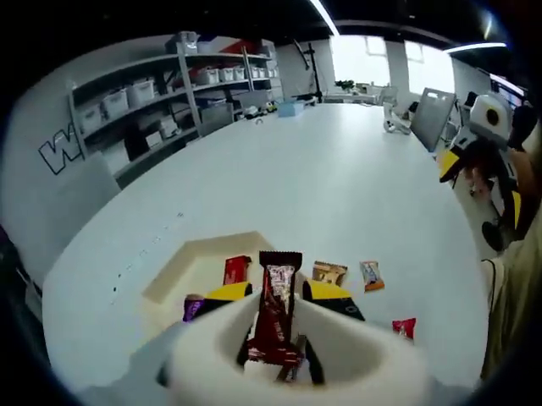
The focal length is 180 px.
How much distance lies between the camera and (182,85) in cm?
183.8

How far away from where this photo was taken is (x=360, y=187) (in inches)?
13.15

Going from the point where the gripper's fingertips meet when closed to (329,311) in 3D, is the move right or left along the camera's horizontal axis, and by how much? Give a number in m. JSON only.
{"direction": "right", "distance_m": 0.027}

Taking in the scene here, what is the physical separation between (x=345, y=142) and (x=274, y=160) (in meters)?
0.258

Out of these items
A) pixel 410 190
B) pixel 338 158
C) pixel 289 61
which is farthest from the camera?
pixel 289 61

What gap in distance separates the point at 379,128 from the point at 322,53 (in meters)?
5.066

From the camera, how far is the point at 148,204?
438 mm

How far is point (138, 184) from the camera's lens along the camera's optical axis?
614 mm

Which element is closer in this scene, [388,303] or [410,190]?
[388,303]

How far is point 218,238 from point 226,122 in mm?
2094

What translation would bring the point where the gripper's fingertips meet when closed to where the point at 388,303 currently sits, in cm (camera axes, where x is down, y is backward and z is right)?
(6.4, -2.5, 13.2)

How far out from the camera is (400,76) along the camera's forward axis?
3044 millimetres

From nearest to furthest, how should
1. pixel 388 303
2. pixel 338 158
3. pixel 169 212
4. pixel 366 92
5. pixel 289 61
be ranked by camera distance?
pixel 388 303 → pixel 169 212 → pixel 338 158 → pixel 366 92 → pixel 289 61

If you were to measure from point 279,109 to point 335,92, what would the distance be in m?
2.721

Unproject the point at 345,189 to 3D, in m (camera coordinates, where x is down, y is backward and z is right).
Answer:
(-0.027, -0.335, 0.142)

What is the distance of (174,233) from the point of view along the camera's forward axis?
0.313 metres

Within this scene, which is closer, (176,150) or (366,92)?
(176,150)

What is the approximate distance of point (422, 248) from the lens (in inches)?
7.49

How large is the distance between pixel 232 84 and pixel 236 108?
849 mm

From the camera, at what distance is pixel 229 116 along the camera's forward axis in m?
1.948

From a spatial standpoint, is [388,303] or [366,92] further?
[366,92]

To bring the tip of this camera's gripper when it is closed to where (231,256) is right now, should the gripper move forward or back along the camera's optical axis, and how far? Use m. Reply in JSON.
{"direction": "forward", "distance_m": 0.116}

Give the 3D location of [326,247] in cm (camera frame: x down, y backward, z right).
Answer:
(6.1, -23.6, 7.2)

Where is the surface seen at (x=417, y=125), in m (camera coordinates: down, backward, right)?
(-0.471, -0.743, 0.861)

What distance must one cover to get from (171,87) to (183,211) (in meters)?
2.275

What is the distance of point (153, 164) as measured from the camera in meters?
1.970

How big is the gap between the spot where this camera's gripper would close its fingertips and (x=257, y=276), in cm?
9.9
